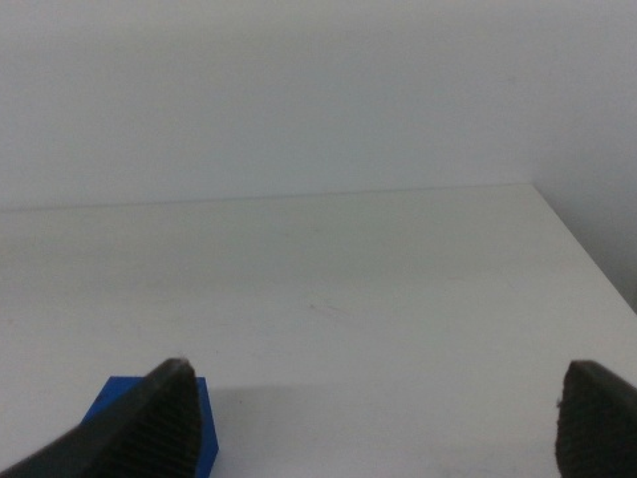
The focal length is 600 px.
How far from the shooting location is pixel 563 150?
2.107ft

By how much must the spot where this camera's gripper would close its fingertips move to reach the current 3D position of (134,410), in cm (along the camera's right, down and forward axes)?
(-4.1, -0.5, -2.5)

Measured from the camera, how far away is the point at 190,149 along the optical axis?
0.65m

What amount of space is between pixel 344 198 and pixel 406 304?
219 millimetres

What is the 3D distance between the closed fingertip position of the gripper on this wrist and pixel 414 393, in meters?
0.26

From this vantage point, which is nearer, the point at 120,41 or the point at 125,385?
the point at 125,385

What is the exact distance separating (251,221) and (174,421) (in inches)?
20.14

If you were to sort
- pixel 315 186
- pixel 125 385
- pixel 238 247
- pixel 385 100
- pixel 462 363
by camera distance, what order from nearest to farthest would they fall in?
pixel 125 385 < pixel 462 363 < pixel 238 247 < pixel 385 100 < pixel 315 186

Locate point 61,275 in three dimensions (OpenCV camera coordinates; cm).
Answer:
(-22.2, 3.2, 53.4)

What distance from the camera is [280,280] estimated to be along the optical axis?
502 mm

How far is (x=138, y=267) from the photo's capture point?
53.8 cm

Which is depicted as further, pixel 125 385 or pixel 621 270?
pixel 621 270

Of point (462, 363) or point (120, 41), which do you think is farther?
point (120, 41)

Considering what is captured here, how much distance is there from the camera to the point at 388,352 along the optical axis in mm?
407

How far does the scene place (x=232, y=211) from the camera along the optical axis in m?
0.64

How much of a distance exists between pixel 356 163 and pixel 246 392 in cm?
33.5

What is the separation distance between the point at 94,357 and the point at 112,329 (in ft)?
0.11

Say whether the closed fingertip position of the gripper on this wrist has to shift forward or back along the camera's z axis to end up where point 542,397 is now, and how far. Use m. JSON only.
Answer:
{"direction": "forward", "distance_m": 0.236}

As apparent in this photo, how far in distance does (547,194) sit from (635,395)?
611 millimetres

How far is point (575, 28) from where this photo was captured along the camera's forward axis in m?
0.58

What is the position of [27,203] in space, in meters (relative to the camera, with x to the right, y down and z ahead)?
(-0.317, -0.038, 0.677)

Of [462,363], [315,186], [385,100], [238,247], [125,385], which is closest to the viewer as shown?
[125,385]

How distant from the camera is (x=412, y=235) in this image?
0.56 meters

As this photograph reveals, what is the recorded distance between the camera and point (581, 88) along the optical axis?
61.1 cm

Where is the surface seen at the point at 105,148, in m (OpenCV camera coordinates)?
(-0.223, -0.096, 0.646)

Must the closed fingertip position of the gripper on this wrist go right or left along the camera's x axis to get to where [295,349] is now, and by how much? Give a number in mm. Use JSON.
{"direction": "left", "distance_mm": 29}

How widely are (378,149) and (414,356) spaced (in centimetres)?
29.9
